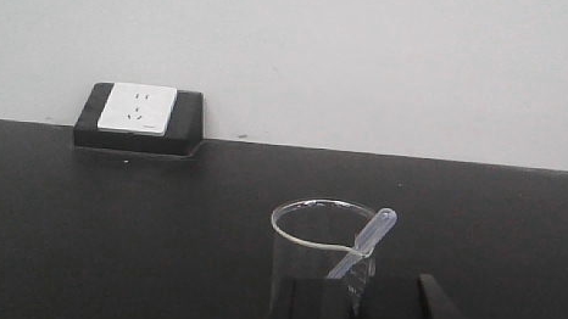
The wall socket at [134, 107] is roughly 0.08 meters across.
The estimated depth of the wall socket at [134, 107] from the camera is 0.79 meters.
